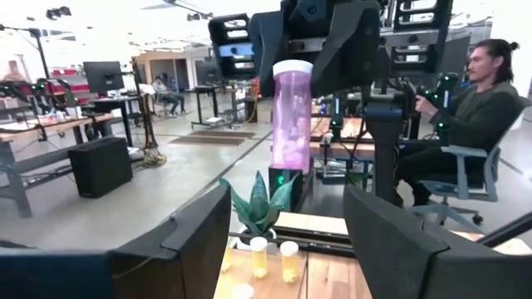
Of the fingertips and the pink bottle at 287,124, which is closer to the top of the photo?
the pink bottle at 287,124
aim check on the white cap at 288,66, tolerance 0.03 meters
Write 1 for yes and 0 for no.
0
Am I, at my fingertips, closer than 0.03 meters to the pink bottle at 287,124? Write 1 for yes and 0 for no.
0
